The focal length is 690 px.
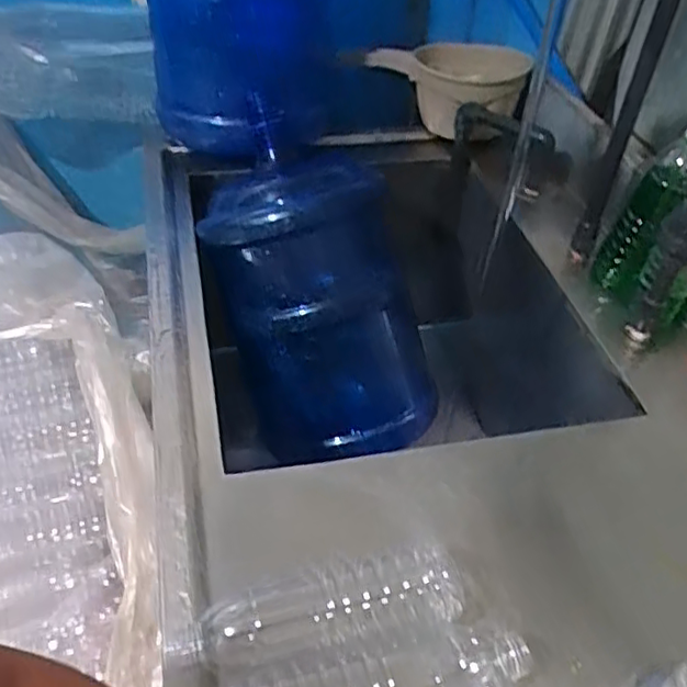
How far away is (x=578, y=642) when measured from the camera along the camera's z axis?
2.242 feet

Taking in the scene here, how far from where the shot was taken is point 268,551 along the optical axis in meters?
0.598

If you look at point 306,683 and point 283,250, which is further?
point 283,250

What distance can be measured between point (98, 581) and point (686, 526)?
671 mm

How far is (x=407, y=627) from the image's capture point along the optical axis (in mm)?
509

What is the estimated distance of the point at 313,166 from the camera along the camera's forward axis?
876 mm

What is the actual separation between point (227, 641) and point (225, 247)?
0.506m

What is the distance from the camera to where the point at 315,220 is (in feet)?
2.640

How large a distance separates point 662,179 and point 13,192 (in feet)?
3.421

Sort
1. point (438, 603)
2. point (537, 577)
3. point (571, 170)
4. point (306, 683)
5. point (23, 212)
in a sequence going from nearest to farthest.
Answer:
point (306, 683), point (438, 603), point (537, 577), point (571, 170), point (23, 212)

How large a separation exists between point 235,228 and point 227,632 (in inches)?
19.40

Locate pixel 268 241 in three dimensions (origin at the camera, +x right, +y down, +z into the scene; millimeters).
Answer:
(-88, -118, 799)

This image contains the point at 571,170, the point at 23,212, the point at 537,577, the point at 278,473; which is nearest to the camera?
the point at 278,473

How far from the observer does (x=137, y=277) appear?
4.509 ft

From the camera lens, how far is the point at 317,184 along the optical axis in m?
0.860

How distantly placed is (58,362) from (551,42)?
87.4cm

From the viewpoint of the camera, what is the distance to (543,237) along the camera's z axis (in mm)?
1046

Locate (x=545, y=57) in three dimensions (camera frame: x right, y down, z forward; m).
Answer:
(0.297, -0.420, 1.006)

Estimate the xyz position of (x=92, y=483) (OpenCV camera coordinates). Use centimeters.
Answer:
(-30.6, 17.0, 83.5)

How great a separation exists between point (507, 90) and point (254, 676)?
890mm

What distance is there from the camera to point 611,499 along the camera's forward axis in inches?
27.25

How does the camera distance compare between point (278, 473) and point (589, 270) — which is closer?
point (278, 473)

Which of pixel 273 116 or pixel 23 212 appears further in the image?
pixel 23 212
